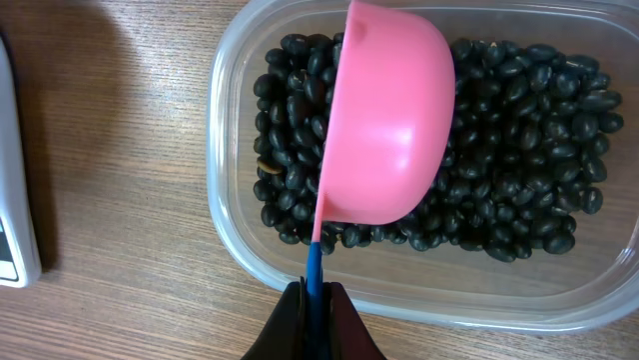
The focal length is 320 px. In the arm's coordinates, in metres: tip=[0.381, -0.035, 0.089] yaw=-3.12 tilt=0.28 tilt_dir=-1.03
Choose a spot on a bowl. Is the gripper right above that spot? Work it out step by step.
Bowl: pixel (549, 294)
Where the gripper would land: (333, 233)
Gap right in the image ≈ 0.119 m
Gap up in the image ≈ -0.045 m
Image right, in the arm's axes = (cos(yaw), sin(yaw)) = (cos(-3.12), sin(-3.12)) = (-1.000, -0.022)
Image up, in the arm's axes = (-sin(yaw), cos(yaw)) = (0.022, -1.000)
Move = gap right · image right + gap up · image up = 0.119 · (-1.000, -0.022) + (-0.045) · (0.022, -1.000) = (-0.120, 0.042) m
Goal = tip + move = (0.381, -0.035) + (-0.120, 0.042) = (0.261, 0.007) m
Length of the move = √((-0.120)² + 0.042²) = 0.127 m
Lined up (within 0.02 m)? 0.127 ≥ 0.02, so no
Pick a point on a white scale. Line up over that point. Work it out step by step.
White scale: pixel (21, 270)
Where the gripper would land: (333, 233)
Gap right in the image ≈ -0.224 m
Gap up in the image ≈ -0.055 m
Image right, in the arm's axes = (cos(yaw), sin(yaw)) = (cos(-3.12), sin(-3.12)) = (-1.000, -0.022)
Image up, in the arm's axes = (-sin(yaw), cos(yaw)) = (0.022, -1.000)
Move = gap right · image right + gap up · image up = -0.224 · (-1.000, -0.022) + (-0.055) · (0.022, -1.000) = (0.223, 0.060) m
Goal = tip + move = (0.381, -0.035) + (0.223, 0.060) = (0.604, 0.025) m
Length of the move = √(0.223² + 0.060²) = 0.231 m
Lined up before the move (within 0.02 m)? 0.231 ≥ 0.02, so no
